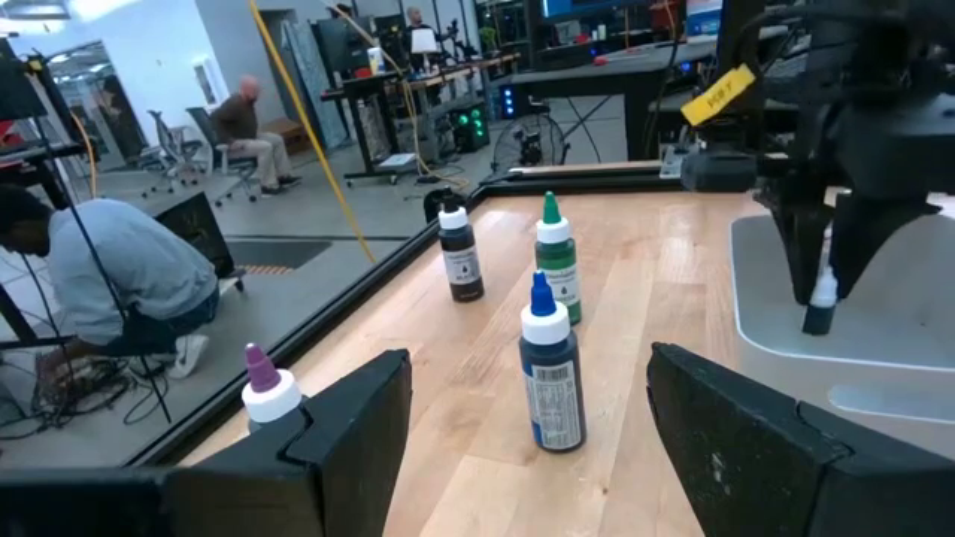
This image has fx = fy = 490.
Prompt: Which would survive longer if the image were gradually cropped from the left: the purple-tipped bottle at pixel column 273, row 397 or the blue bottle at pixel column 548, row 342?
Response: the blue bottle

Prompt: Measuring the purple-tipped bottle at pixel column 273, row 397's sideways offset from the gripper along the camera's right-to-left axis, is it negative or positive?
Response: positive

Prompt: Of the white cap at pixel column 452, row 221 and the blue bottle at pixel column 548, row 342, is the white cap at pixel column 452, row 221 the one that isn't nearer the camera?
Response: yes

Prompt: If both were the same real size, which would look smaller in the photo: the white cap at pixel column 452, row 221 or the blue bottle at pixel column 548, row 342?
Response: the white cap

